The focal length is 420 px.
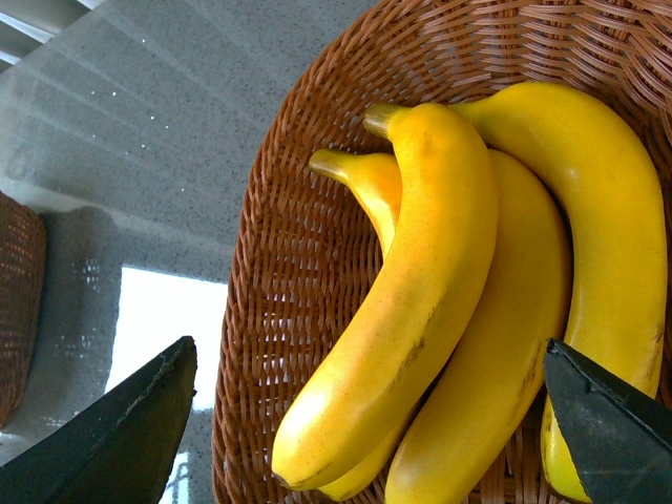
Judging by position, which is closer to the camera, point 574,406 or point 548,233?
point 574,406

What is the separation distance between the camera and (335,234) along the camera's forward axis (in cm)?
27.0

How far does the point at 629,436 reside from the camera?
74 millimetres

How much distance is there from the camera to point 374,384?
0.152m

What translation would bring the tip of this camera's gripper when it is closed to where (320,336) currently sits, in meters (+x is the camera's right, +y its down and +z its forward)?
(-0.017, 0.027, 0.160)

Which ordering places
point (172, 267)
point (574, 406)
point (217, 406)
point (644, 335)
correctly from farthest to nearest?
point (172, 267) > point (217, 406) > point (644, 335) > point (574, 406)

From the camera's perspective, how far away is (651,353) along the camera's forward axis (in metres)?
0.141

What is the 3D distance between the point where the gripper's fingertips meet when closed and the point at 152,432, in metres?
0.049

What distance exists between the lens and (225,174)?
36.0cm

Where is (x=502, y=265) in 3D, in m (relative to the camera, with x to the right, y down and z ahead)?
(0.070, 0.004, 0.175)

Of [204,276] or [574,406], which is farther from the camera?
[204,276]

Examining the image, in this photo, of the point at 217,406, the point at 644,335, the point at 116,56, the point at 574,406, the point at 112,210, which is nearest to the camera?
the point at 574,406

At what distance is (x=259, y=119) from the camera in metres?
0.351

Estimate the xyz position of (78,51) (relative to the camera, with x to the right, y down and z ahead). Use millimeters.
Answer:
(-358, -284, 574)

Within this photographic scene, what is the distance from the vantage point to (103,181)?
1.531 feet

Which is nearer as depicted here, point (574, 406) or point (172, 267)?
point (574, 406)

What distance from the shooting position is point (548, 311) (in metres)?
0.165

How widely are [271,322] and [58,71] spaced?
1.928ft

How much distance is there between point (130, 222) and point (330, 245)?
260mm

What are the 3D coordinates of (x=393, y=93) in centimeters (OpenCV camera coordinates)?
(3.4, -9.6, 24.7)

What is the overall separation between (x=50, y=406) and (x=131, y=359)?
0.140 metres

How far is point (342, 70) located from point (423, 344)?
0.162 metres

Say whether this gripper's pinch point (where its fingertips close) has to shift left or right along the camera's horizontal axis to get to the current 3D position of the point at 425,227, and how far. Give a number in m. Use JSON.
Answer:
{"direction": "right", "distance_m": 0.027}

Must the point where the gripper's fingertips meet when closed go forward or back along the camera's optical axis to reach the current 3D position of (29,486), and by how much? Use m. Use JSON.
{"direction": "back", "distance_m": 0.044}

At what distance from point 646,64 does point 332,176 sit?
15.2 cm

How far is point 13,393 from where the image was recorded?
456mm

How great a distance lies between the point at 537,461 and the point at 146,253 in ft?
1.179
